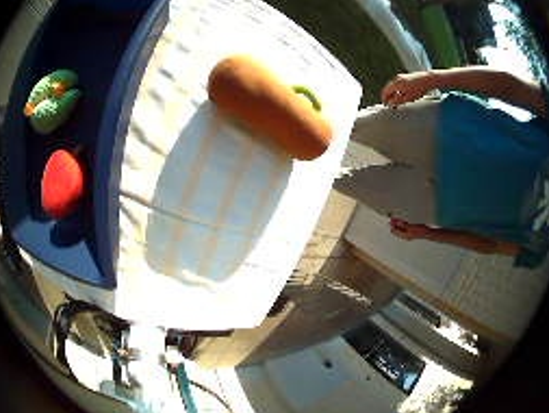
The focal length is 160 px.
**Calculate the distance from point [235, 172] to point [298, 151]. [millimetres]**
The distance is about 104 millimetres.

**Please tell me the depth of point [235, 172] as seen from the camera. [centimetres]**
Looks like 25.1 centimetres.

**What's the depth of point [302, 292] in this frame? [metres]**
About 0.622 metres.

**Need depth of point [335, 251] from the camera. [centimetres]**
Point [335, 251] sits about 178.5 centimetres away.

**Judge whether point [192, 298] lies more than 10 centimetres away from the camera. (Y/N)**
Y

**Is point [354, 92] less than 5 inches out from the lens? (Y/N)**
N

